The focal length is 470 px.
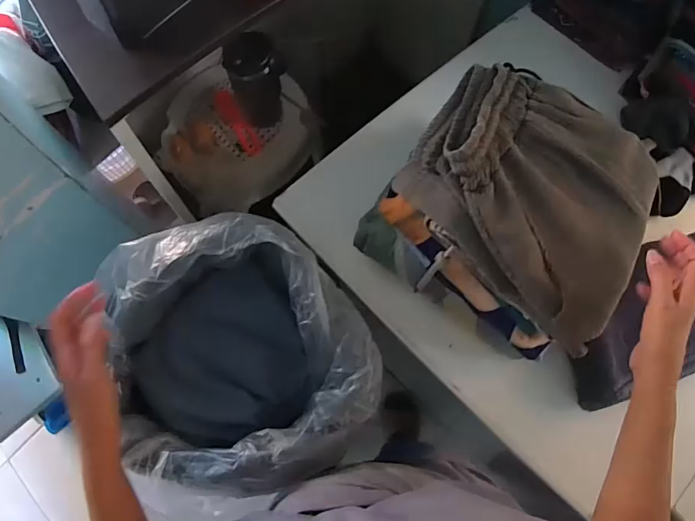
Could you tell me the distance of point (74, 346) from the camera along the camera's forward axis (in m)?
0.35

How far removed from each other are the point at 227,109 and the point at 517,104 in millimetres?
673

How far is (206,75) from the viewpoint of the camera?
94.8 centimetres

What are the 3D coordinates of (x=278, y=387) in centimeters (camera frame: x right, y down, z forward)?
(-7.6, 14.1, 50.1)

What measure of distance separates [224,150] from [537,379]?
0.70m

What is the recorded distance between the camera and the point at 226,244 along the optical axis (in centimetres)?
47.3

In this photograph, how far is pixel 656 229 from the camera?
2.157 feet

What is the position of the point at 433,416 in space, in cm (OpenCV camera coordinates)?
(22.5, 42.0, 119.1)

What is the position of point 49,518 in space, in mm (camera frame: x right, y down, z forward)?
(-898, 797, 1037)

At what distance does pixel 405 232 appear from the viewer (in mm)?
518

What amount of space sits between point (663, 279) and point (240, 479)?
1.473 ft

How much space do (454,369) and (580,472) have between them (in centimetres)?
24.4

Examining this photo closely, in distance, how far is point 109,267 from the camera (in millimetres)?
486

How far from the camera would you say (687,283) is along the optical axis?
0.32m

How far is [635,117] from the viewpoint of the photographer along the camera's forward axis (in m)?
0.69

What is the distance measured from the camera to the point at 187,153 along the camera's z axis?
0.88 meters
